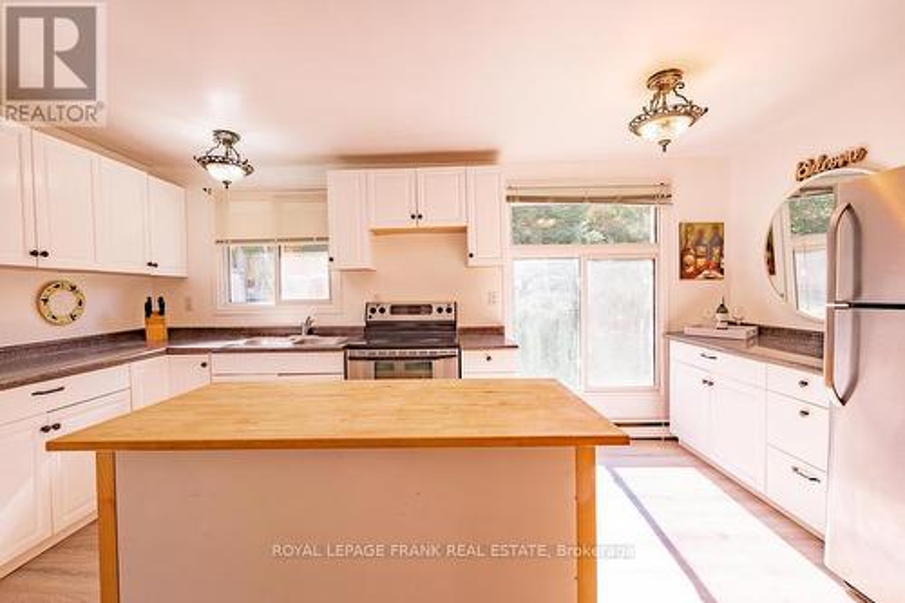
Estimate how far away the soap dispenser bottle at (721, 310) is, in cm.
309.0
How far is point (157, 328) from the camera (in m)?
3.26
